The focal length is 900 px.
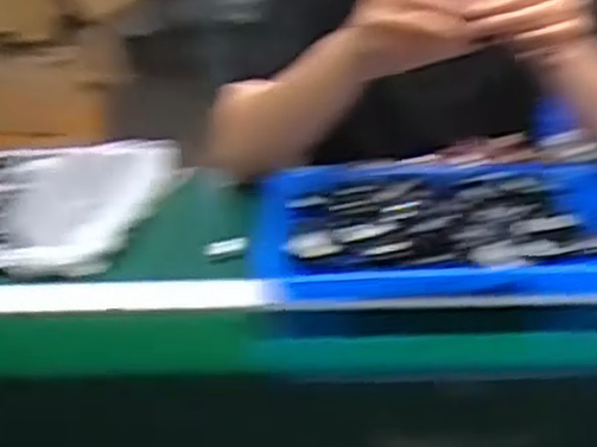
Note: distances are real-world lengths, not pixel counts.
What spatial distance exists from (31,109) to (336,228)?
1412mm

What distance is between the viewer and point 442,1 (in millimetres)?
749

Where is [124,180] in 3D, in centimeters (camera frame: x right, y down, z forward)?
(-18.2, -4.5, 94.8)

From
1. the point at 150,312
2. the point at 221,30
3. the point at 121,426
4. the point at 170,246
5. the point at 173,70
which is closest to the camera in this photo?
the point at 150,312

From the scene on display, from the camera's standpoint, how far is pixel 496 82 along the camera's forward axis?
1.080m

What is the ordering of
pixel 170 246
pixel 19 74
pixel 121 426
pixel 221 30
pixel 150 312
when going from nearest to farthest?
pixel 150 312 < pixel 170 246 < pixel 121 426 < pixel 19 74 < pixel 221 30

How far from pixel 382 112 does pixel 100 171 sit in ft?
1.137

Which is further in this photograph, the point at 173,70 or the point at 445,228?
the point at 173,70

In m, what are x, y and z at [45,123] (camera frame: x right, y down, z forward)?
(-0.565, -0.223, 2.040)

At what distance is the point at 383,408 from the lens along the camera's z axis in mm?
1034

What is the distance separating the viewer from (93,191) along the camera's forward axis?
921 mm

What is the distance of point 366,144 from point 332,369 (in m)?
0.426

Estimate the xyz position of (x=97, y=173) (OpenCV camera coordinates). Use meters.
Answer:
(-0.214, -0.053, 0.974)

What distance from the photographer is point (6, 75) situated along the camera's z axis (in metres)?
1.985

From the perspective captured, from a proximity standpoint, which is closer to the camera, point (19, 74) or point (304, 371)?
point (304, 371)

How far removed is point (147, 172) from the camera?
972mm

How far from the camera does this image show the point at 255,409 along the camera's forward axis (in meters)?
1.008

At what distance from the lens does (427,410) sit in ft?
3.387

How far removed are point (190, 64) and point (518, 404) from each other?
1.524m

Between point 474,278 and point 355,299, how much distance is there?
0.319ft

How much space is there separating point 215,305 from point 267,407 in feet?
1.039

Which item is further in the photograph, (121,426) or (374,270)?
(121,426)

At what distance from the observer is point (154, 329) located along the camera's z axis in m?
0.739
